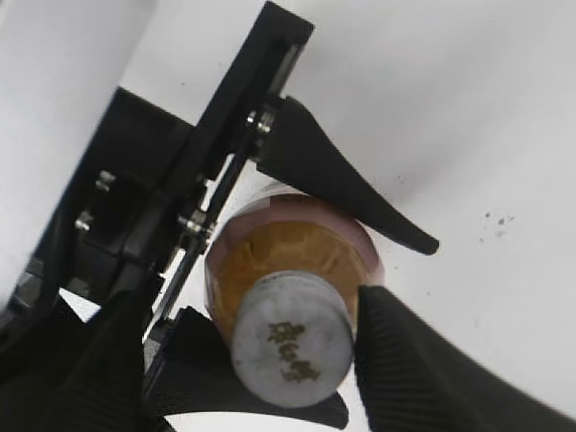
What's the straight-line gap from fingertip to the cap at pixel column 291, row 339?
0.014 meters
